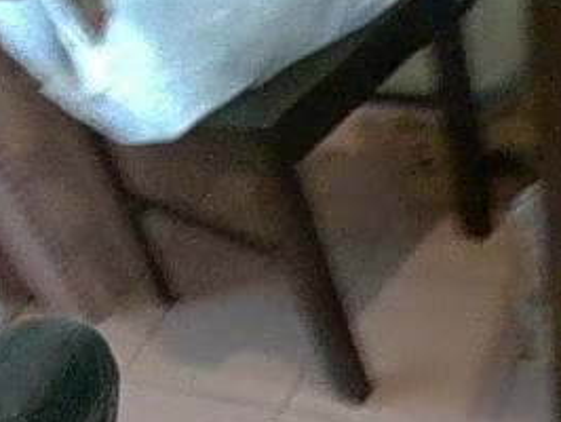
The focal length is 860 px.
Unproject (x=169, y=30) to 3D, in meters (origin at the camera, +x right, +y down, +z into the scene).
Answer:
(-0.101, -0.164, 0.834)

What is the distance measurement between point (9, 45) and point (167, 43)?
0.216m

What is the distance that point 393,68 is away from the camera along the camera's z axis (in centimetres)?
97.0

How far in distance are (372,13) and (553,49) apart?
0.351 m

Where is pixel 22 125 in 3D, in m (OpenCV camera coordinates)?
(-0.334, -0.108, 1.170)

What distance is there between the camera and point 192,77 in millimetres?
853

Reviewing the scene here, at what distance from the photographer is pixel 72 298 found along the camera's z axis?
1304 mm

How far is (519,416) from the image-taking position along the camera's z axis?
980mm

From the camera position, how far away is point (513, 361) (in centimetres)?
104.5

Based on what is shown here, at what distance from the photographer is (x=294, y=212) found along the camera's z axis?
901mm

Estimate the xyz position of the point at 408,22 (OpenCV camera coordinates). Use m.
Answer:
(0.141, -0.205, 0.972)

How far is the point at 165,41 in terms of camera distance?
2.745 ft

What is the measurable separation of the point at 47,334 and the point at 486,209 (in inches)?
46.26

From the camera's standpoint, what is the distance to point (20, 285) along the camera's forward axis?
1366 millimetres

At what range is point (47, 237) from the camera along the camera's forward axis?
123.6 cm
